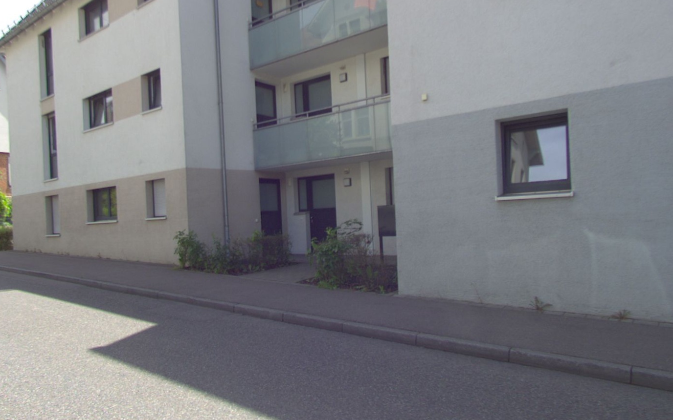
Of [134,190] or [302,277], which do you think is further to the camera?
[134,190]

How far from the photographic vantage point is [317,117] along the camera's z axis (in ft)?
40.9

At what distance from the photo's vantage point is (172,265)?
11.8 metres

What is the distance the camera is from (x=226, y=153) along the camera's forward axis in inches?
512

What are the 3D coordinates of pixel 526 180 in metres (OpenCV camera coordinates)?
(2.60, -0.39, 7.13)

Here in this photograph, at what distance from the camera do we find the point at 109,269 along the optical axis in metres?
11.4

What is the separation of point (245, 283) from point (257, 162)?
5.33 m

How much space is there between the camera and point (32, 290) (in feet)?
29.9

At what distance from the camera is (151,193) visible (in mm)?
12916

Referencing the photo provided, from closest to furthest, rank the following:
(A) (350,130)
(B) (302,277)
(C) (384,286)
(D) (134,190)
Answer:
(C) (384,286)
(B) (302,277)
(A) (350,130)
(D) (134,190)

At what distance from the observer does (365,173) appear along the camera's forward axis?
43.6 ft

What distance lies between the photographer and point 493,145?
7.13 m

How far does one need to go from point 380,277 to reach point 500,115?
3102 millimetres

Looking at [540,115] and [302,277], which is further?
[302,277]

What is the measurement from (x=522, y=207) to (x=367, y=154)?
17.6 ft

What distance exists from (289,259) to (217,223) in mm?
2256

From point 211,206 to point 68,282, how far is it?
12.6 ft

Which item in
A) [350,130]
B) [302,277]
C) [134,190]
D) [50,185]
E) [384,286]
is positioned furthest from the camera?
[50,185]

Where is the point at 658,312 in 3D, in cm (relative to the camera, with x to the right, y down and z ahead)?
(368, 115, 612)

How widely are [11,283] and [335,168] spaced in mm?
8563

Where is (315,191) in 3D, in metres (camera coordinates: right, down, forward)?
(-0.65, -0.53, 14.58)

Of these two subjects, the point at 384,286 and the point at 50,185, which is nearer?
the point at 384,286

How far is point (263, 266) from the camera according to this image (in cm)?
1107
